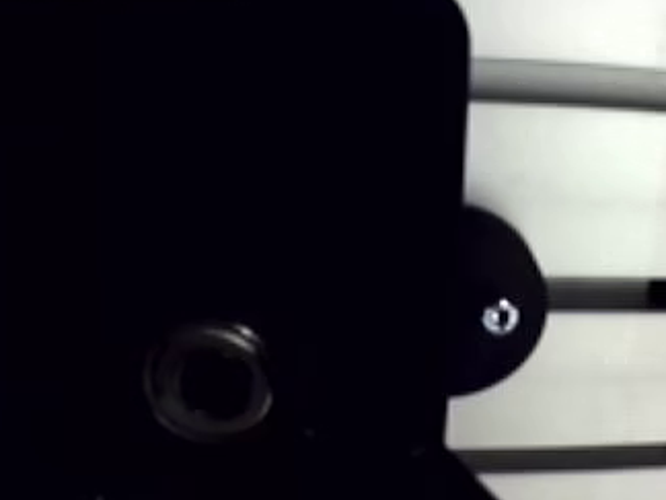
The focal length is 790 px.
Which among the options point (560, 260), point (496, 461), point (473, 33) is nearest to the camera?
point (473, 33)

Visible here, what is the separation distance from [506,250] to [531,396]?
4.5cm

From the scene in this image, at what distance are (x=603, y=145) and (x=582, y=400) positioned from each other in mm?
67

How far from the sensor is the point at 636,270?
0.578 feet

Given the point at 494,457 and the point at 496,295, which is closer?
the point at 496,295

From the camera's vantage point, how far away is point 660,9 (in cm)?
15.1

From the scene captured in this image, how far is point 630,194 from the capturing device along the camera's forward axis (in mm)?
169

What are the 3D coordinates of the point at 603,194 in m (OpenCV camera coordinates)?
(0.061, -0.013, 0.170)

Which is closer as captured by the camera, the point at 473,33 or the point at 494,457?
the point at 473,33

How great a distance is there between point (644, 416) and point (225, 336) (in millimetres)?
111

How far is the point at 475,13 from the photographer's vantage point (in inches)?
6.05

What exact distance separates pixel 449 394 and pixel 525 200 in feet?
0.157

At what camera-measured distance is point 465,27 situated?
0.149 meters

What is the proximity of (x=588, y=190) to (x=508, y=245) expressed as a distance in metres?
0.023

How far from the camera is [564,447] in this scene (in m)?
0.204

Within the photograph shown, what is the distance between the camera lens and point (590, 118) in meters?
0.163

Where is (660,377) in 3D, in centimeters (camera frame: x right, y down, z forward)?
(8.5, 3.2, 18.9)

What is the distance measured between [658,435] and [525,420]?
39 mm

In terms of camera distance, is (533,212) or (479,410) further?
(479,410)

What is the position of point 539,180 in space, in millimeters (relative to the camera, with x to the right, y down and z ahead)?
(45, -16, 169)

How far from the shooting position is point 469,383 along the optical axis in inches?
7.02

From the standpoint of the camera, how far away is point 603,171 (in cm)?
16.7

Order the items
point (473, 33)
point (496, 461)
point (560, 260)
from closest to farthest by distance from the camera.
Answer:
point (473, 33) < point (560, 260) < point (496, 461)
